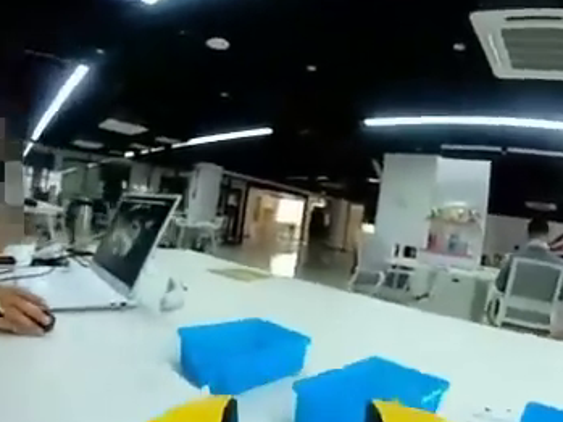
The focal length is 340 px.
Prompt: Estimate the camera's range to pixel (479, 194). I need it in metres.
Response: About 3.56 m.

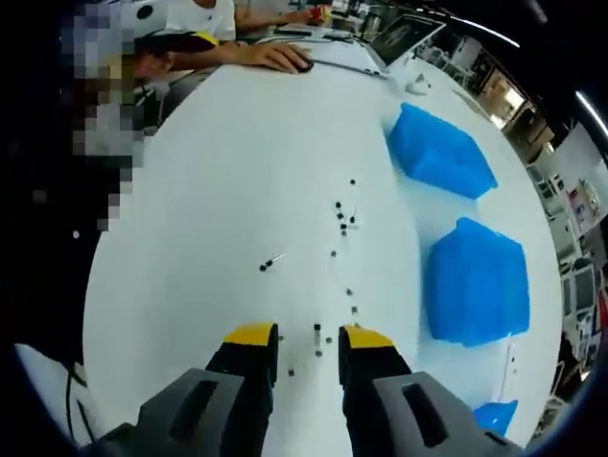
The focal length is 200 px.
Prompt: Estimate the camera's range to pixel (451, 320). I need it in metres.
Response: About 0.13 m.

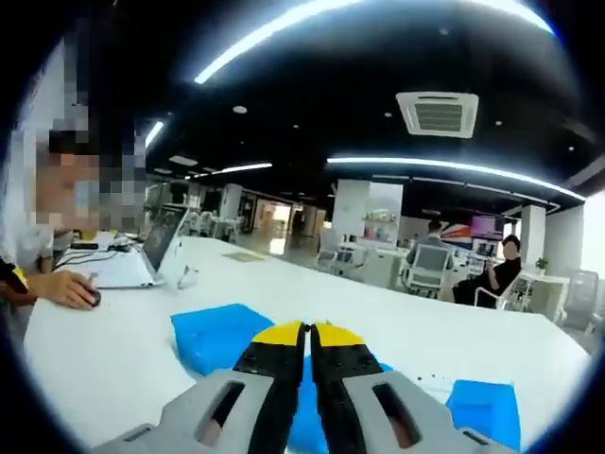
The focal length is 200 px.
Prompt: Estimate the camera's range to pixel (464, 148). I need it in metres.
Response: About 2.16 m.

